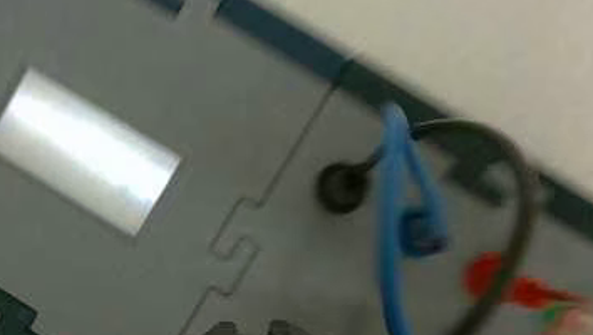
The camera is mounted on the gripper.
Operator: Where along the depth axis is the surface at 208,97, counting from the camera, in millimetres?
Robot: The surface at 208,97 sits about 189 mm away.
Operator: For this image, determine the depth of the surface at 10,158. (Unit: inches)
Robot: 7.4 in.
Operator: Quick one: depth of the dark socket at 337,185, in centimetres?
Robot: About 18.5 cm from the camera.
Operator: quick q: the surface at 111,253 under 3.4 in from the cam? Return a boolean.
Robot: false
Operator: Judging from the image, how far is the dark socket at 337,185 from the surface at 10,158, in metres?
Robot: ~0.088 m
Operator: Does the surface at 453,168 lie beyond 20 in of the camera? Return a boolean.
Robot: false
